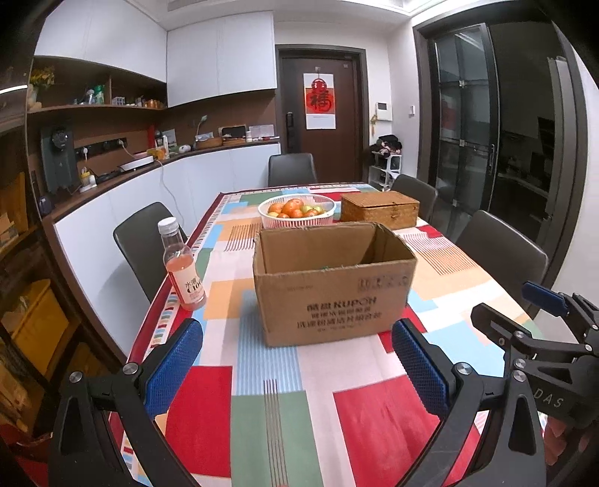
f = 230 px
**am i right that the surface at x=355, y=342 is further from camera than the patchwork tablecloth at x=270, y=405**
Yes

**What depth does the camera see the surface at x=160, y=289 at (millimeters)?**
508 millimeters, roughly.

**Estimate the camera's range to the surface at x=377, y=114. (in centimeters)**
The camera is 204.0 centimeters from the surface at x=377, y=114.

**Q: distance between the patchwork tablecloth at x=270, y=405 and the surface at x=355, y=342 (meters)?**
About 0.176 meters.

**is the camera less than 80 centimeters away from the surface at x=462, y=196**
No

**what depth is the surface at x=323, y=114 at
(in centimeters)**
The depth is 218.7 centimeters.

